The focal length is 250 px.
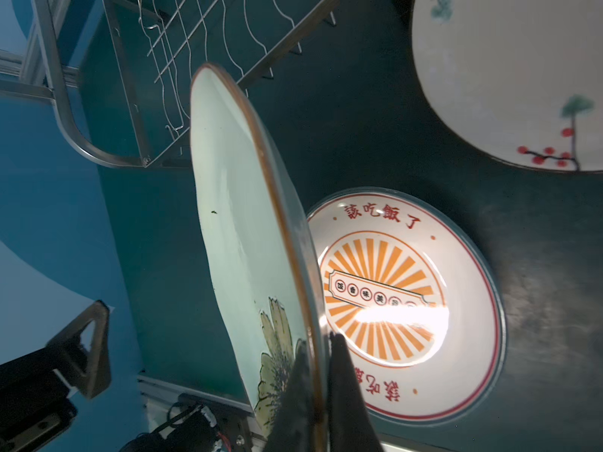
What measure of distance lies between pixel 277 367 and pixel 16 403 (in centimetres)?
23.6

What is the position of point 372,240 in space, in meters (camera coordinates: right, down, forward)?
(0.067, 0.011, 0.235)

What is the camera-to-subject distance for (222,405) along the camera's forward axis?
446 millimetres

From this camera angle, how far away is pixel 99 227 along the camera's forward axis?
0.650 m

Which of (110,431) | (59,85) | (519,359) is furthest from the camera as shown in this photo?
(110,431)

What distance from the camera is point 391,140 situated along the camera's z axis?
0.712ft

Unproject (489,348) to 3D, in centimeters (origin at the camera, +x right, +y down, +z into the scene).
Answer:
(14.1, 8.5, 18.9)

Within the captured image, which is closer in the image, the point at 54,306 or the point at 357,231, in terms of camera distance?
the point at 357,231

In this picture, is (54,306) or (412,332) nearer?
(412,332)

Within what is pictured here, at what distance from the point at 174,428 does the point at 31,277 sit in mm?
432

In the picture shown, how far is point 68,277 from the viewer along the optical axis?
0.599 metres

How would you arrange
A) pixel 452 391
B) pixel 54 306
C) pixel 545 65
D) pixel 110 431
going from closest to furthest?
pixel 545 65
pixel 452 391
pixel 54 306
pixel 110 431

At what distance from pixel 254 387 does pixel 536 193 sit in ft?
0.739

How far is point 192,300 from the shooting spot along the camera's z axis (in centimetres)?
46.8

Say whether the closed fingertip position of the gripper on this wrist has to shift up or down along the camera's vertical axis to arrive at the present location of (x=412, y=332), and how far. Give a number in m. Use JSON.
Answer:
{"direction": "down", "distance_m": 0.042}

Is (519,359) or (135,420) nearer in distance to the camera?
(519,359)

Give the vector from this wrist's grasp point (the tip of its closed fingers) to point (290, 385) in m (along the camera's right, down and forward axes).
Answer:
(-0.007, -0.004, -0.024)

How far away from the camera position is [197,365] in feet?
1.631

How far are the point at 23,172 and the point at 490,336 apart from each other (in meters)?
0.860

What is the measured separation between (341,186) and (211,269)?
0.459ft

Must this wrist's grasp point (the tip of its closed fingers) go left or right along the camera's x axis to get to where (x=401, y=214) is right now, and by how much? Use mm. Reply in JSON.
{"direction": "right", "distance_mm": 79}

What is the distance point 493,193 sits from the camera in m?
0.181

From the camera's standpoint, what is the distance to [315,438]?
65 millimetres

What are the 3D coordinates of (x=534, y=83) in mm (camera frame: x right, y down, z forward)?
(150, -86, 153)

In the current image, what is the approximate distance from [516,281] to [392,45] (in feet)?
0.650

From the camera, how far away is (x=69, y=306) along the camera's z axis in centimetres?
59.1

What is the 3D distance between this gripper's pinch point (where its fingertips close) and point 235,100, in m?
0.097
